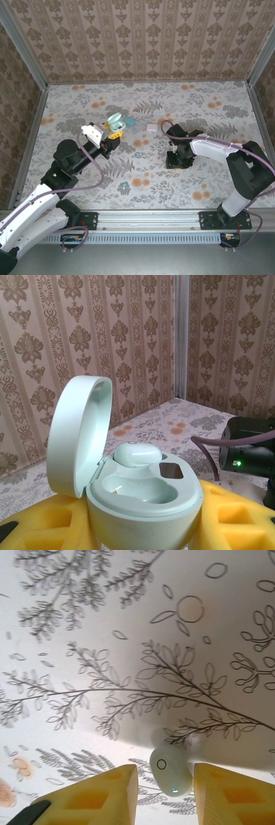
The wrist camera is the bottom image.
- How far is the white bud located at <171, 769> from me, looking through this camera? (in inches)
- 3.7 in
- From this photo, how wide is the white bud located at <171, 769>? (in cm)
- 1.7 cm
